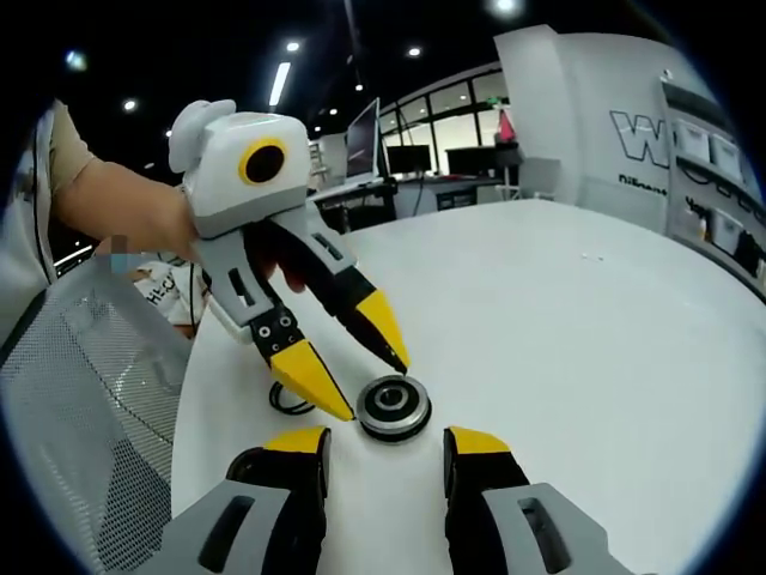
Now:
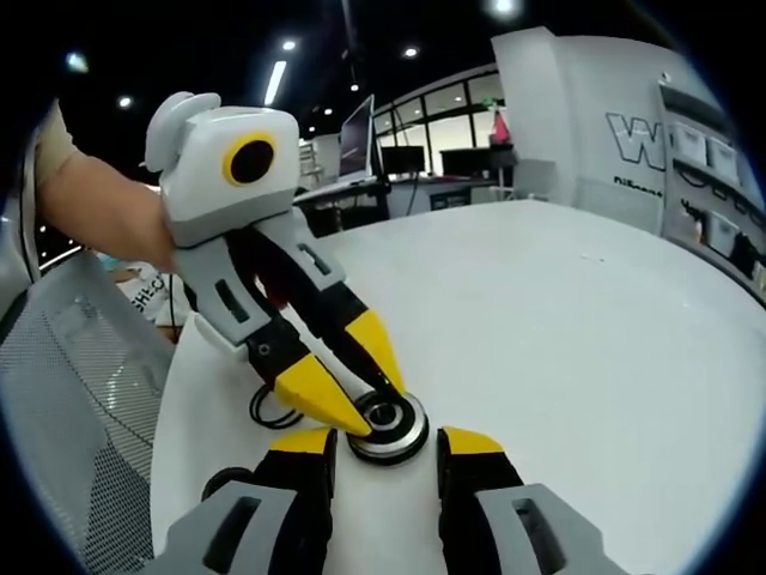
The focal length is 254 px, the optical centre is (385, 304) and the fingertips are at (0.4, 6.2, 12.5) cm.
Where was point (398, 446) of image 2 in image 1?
[403, 424]
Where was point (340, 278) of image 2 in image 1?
[351, 263]
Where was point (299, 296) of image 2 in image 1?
[315, 279]
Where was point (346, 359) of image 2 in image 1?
[357, 334]
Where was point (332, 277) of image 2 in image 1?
[344, 262]
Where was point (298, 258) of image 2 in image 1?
[313, 245]
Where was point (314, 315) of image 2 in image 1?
[328, 295]
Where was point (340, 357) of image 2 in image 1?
[352, 332]
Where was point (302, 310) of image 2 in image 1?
[317, 291]
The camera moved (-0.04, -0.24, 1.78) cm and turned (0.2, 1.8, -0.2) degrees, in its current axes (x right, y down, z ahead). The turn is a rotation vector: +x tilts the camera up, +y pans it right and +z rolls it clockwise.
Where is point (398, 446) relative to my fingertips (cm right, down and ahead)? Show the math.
Match in image 1: (403, 424)
Lens distortion: too large to triangulate
Depth ~ 10.4 cm
Right of the camera ~ 0.6 cm
Down from the camera ~ 6.6 cm
From the fingertips = (right, down, depth) - fingertips = (0.6, 6.6, 10.4) - (0.4, 6.2, 12.5) = (0.2, 0.4, -2.1) cm
Between the fingers? yes
